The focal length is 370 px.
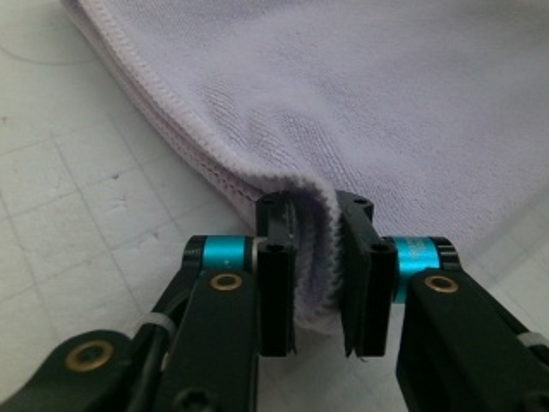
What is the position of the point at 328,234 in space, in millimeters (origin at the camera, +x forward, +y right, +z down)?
(90, 13, 7)

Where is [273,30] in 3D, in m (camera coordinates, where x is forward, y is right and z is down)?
(0.171, 0.000, -0.081)

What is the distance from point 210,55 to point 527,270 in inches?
5.71

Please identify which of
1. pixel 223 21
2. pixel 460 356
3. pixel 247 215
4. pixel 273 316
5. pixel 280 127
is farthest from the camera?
pixel 223 21

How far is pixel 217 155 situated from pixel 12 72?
97mm

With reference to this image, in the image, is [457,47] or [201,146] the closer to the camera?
[201,146]

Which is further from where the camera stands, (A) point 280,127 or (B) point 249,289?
(A) point 280,127

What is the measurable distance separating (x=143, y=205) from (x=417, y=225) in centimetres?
8.6

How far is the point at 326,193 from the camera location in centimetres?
9.2

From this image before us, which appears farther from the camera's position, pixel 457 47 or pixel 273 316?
pixel 457 47

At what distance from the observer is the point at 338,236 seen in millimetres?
89

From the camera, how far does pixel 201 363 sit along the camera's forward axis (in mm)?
53

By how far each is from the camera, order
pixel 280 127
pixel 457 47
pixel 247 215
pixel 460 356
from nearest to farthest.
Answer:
1. pixel 460 356
2. pixel 247 215
3. pixel 280 127
4. pixel 457 47

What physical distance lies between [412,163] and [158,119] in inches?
3.65

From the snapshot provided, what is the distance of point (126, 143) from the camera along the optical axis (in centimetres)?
12.8

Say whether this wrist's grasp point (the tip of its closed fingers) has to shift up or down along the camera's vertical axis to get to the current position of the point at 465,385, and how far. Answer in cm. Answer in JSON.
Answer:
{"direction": "down", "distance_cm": 1.7}

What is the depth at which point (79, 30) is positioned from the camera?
0.156m

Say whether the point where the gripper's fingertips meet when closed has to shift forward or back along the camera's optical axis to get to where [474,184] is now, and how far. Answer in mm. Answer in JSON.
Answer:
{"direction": "forward", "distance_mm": 26}

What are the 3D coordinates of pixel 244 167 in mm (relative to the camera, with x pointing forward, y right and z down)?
(98, -8, -10)

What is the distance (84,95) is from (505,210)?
162mm

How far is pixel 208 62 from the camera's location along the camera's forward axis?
152 millimetres

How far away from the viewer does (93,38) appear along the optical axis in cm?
14.1

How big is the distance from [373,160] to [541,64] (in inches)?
5.46

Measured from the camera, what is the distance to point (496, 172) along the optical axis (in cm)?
14.7

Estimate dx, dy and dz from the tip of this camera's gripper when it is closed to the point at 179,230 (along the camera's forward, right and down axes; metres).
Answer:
(0.000, -0.039, 0.000)

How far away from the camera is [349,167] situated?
12.8 centimetres

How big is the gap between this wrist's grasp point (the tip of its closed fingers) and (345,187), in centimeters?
2.0
